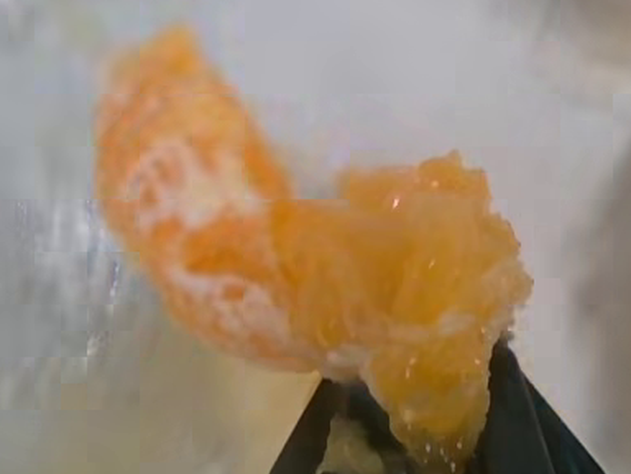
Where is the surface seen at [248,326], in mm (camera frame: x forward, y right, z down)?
(71, -7, 10)

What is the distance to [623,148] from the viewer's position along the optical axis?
175mm

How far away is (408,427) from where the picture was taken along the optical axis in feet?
0.20

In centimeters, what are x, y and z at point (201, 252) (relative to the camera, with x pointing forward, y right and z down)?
(7.2, -1.3, 0.2)

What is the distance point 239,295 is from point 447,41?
13.8cm

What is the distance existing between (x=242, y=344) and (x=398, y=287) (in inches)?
0.74

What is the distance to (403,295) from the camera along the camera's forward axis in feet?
0.21

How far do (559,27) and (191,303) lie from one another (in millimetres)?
160

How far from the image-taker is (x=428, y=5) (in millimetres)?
188

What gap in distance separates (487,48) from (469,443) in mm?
147

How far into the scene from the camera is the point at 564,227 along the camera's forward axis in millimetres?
167

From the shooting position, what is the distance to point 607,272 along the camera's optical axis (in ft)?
0.53

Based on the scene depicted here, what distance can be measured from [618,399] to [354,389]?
113 mm

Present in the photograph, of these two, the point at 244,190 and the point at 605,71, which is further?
the point at 605,71

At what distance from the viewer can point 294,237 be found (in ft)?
0.23

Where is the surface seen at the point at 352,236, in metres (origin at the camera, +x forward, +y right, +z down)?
(0.067, 0.004, 0.000)

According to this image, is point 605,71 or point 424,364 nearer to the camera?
point 424,364

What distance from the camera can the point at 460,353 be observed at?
0.06 metres

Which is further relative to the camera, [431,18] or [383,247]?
[431,18]

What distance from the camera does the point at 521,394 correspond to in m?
0.07
